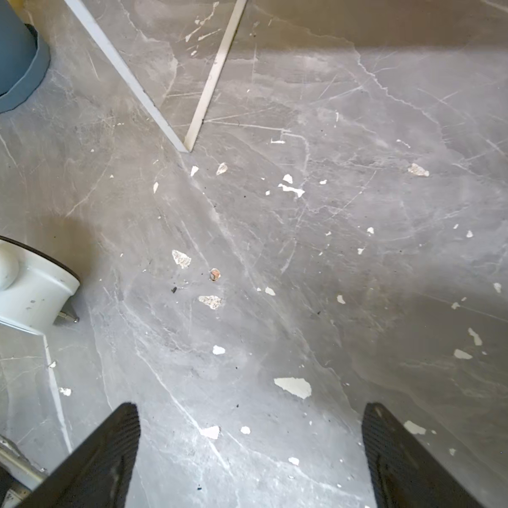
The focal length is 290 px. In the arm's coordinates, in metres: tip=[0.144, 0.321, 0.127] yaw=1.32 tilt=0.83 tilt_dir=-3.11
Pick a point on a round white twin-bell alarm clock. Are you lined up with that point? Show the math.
Round white twin-bell alarm clock: at (11, 284)
Spot straight below the gripper: (295, 386)
Offset right in the image ≈ -0.193 m
Offset up in the image ≈ 0.063 m
Image right, in the arm's axes = (cos(yaw), sin(yaw)) = (cos(1.32), sin(1.32)) = (0.248, 0.969)
Image up, in the arm's axes = (-sin(yaw), cos(yaw)) = (-0.969, 0.248)
Move = offset right × image right + offset up × image up = -0.193 × (0.248, 0.969) + 0.063 × (-0.969, 0.248) = (-0.109, -0.171) m
Target = tip + move = (0.144, 0.321) + (-0.109, -0.171) = (0.035, 0.150) m
Distance to move = √((-0.109)² + (-0.171)²) = 0.203 m
Lined up (within 0.02 m)? 0.203 ≥ 0.02, so no
